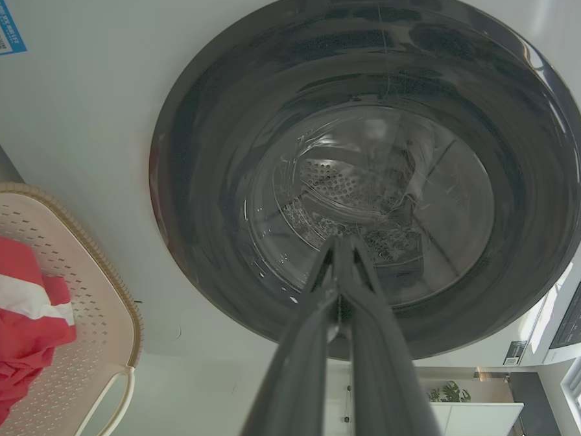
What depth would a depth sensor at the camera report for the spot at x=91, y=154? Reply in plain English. Its depth is about 38.9 cm.
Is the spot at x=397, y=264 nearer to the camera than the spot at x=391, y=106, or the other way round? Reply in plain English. The closer one is the spot at x=391, y=106.
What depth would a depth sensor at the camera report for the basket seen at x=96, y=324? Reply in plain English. About 46.9 cm from the camera.
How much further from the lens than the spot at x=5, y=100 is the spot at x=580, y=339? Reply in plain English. By about 5.6 cm.
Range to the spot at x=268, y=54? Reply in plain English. The depth is 28.1 cm.
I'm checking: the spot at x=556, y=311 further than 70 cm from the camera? No
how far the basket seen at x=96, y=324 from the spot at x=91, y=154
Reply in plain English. About 23.8 cm, straight-line.
